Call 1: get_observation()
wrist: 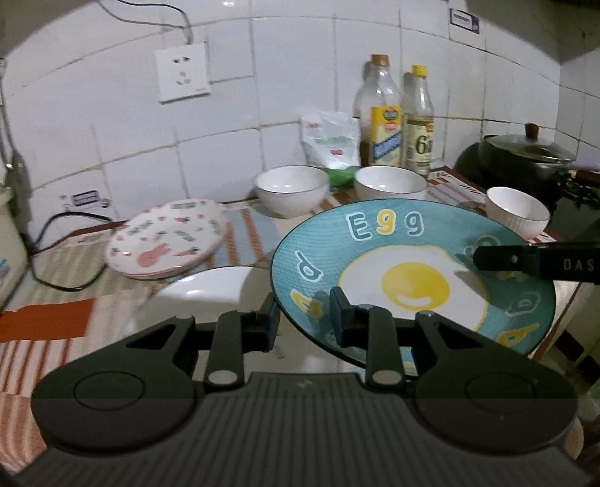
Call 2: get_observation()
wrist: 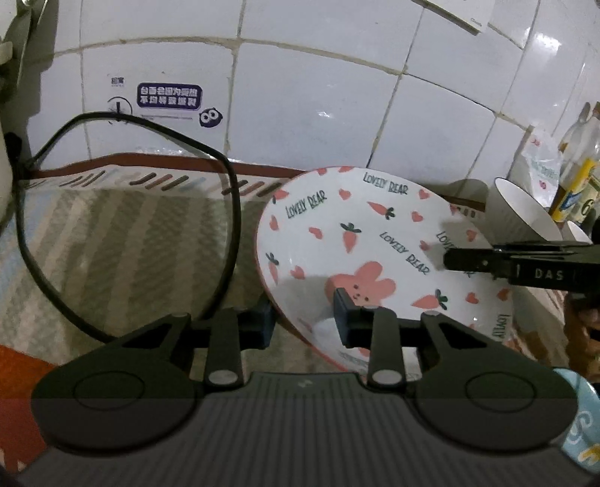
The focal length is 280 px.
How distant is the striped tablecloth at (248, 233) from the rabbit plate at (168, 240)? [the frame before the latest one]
About 124mm
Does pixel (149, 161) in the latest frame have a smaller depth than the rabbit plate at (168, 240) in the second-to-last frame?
Yes
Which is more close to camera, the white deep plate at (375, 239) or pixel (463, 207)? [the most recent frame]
The white deep plate at (375, 239)
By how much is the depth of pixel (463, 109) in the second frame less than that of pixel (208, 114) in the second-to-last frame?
177mm
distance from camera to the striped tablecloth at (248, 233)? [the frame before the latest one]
About 409mm
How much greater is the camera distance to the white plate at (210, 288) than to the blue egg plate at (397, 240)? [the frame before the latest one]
About 39mm
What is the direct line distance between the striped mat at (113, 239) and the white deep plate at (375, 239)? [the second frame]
About 202mm
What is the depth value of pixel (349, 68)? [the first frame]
About 459mm
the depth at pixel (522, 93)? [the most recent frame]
About 234mm
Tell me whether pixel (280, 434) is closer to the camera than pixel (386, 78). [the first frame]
Yes
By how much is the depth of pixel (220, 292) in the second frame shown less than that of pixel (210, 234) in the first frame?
232mm
